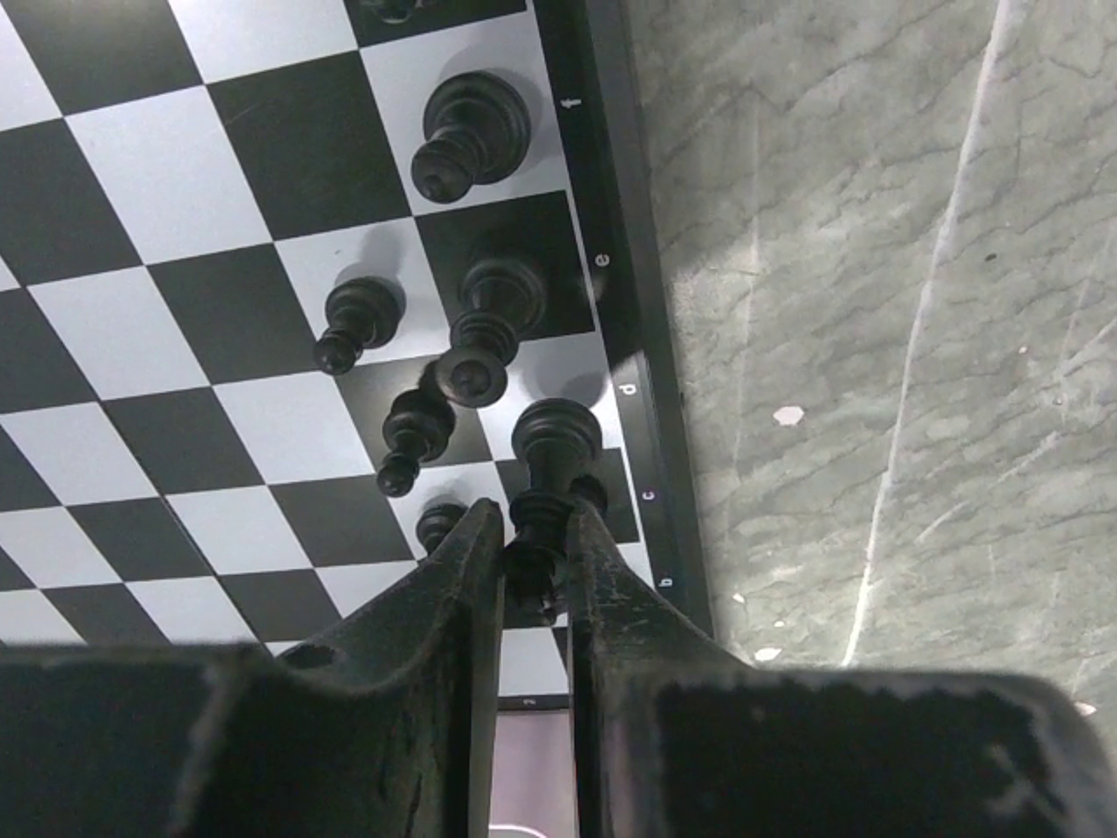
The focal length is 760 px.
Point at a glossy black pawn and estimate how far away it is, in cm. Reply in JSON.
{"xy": [360, 306], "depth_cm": 15.9}
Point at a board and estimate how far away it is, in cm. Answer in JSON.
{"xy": [124, 173], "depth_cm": 15.2}
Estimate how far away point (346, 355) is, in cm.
14.9
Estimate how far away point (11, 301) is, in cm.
17.3
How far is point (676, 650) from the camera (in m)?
0.08
